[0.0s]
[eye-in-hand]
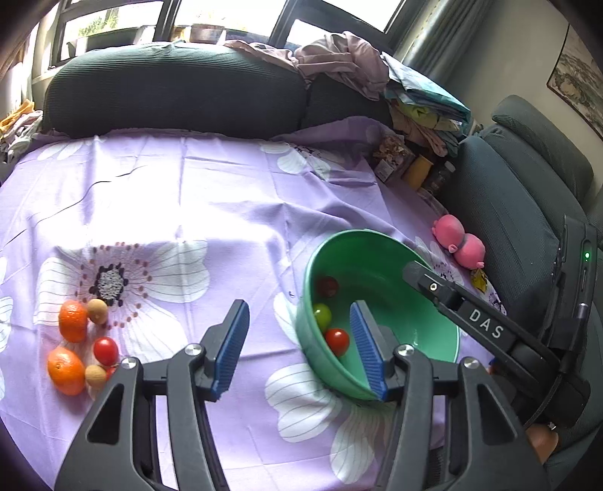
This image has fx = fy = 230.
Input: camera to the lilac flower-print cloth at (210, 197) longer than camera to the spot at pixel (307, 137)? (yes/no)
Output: No
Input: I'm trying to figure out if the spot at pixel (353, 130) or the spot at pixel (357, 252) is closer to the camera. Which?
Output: The spot at pixel (357, 252)
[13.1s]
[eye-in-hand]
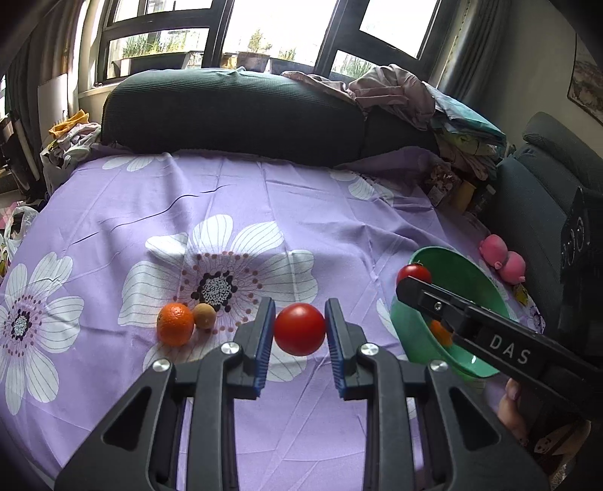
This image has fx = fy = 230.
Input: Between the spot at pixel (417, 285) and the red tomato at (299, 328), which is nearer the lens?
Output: The red tomato at (299, 328)
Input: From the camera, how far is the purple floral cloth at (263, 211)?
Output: 36.2 cm
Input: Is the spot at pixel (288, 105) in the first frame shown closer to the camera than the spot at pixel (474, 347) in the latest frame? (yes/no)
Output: No
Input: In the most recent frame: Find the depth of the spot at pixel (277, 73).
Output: 101.0 cm
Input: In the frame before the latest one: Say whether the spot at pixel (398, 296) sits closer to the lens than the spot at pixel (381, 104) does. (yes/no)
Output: Yes
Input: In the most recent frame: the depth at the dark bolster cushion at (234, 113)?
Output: 47.9 cm
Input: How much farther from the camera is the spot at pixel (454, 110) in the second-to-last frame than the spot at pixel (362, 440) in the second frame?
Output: 33.4 cm
